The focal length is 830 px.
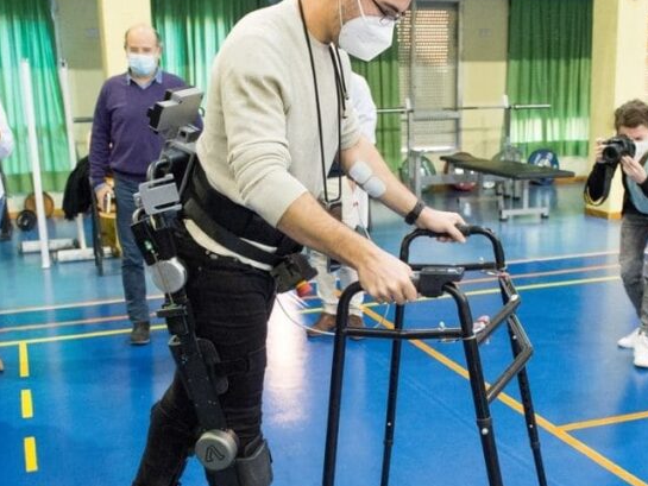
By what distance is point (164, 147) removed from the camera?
2.16m

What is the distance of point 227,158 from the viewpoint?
1.92 metres

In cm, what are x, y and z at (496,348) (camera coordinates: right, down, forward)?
(96, 59, 470)

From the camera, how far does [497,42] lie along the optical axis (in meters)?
11.9

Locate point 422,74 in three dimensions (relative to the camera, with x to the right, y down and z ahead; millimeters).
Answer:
(1344, -2310, 11585)

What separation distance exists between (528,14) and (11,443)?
401 inches

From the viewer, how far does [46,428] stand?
362 centimetres

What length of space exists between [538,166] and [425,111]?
108 inches

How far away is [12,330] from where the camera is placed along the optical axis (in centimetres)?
515

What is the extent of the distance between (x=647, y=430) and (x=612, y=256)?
148 inches

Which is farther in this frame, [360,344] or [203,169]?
[360,344]

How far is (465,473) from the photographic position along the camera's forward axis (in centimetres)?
316

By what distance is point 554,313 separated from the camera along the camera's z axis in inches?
212

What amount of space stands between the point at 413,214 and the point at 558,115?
10.6 m

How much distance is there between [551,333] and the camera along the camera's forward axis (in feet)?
16.3

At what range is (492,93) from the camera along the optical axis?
1203cm

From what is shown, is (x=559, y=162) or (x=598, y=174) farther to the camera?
(x=559, y=162)

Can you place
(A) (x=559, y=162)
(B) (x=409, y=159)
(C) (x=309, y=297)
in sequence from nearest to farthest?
(C) (x=309, y=297) < (B) (x=409, y=159) < (A) (x=559, y=162)

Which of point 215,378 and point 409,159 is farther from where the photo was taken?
point 409,159

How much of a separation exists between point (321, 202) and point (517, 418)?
79.8 inches

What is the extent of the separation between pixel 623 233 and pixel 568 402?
1.20 meters

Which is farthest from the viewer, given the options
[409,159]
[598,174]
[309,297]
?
[409,159]

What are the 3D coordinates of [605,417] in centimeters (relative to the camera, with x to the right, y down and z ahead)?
(123, 77, 370)
